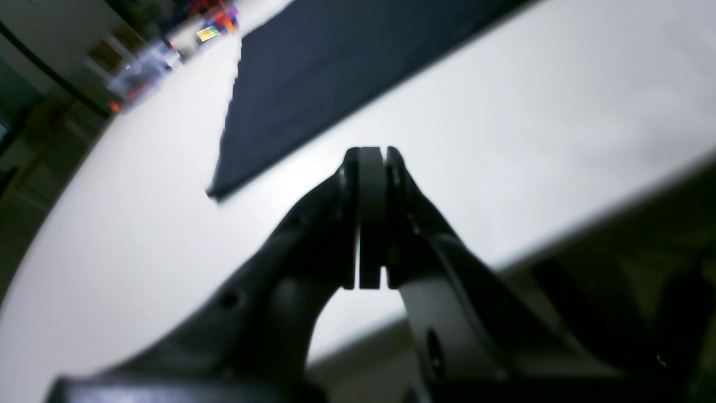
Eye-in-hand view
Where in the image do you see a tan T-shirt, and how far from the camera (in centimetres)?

I can't tell, because I don't see any tan T-shirt.

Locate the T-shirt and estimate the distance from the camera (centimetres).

(x=341, y=58), 36.7cm

